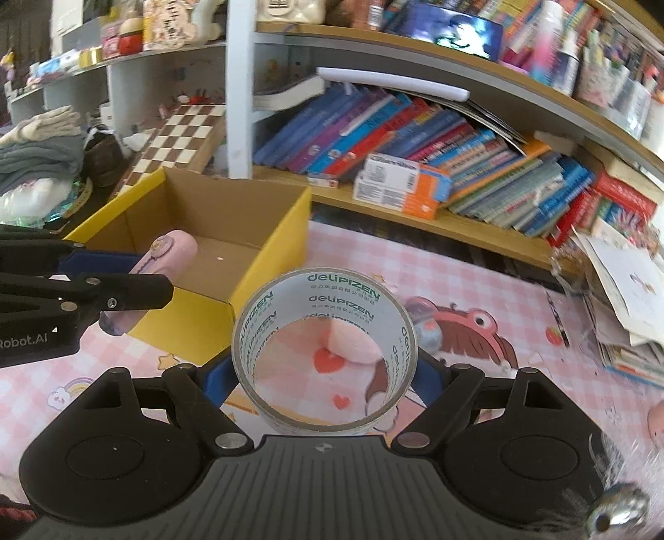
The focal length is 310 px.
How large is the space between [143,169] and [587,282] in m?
0.873

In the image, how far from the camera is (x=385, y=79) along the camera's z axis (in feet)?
1.171

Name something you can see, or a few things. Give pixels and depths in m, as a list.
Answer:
- pink counter [443,266]: 0.487 m

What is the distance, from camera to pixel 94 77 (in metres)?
0.703

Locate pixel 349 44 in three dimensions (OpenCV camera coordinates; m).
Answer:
(0.052, -0.417, 0.443)

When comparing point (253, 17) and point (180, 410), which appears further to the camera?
point (253, 17)

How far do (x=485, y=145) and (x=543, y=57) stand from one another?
206 millimetres

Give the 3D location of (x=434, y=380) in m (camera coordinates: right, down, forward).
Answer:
(0.040, 0.037, 0.101)

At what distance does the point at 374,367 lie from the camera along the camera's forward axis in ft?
1.100

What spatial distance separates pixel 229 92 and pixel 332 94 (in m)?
0.181

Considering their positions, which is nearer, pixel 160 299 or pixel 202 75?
pixel 160 299

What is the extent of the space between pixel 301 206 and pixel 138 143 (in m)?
0.526

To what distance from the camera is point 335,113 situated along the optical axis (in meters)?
0.505

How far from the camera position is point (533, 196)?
474 mm

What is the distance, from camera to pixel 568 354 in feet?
1.184

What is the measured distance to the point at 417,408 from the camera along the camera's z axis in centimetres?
29.9

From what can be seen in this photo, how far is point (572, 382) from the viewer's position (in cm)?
32.2

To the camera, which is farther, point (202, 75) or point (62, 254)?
point (202, 75)
